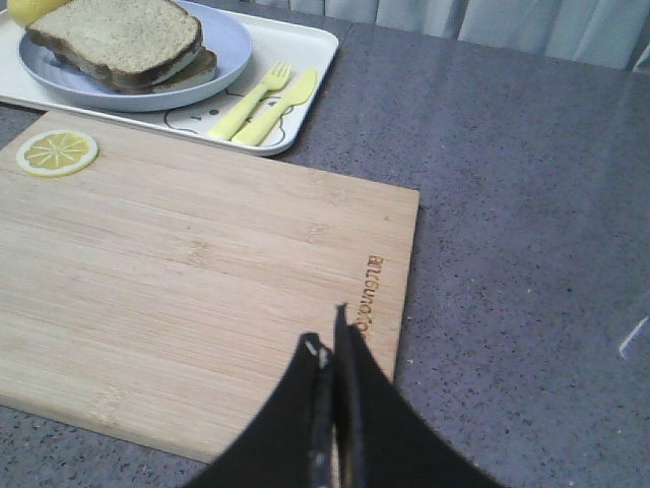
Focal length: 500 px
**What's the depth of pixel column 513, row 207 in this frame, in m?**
0.435 meters

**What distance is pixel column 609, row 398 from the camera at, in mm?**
310 millimeters

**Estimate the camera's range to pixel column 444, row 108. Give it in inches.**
21.6 inches

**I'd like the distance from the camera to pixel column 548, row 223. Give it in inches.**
16.7 inches

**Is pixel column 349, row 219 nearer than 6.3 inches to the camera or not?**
nope

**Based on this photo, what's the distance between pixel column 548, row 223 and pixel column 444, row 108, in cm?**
18.7 centimeters

